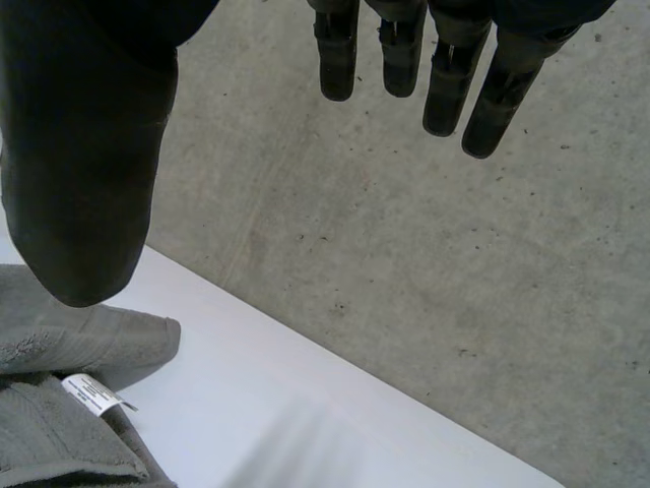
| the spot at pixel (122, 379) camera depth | 0.445 metres |
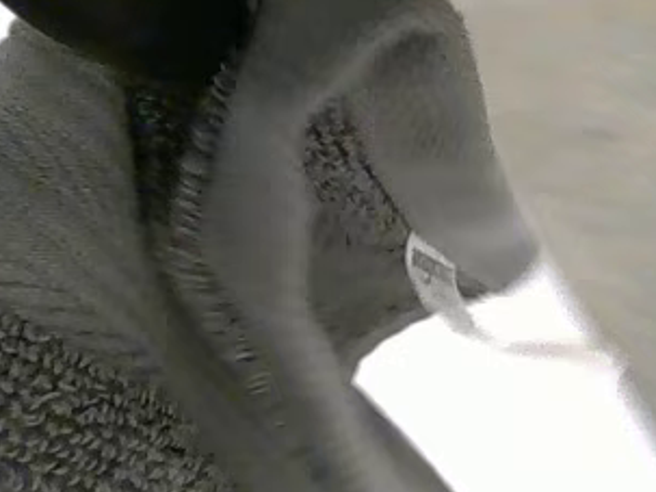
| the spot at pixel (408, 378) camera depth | 0.525 metres |
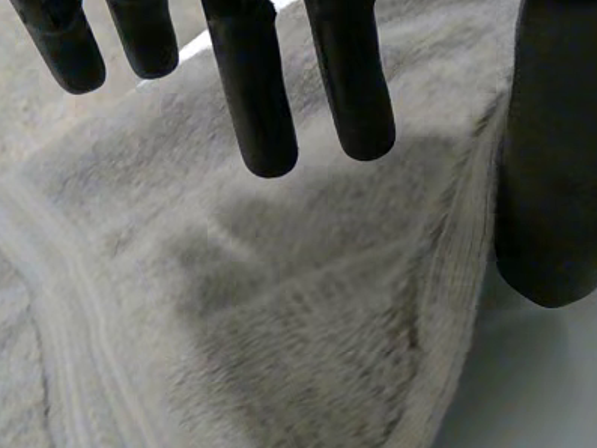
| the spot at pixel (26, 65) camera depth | 0.619 metres |
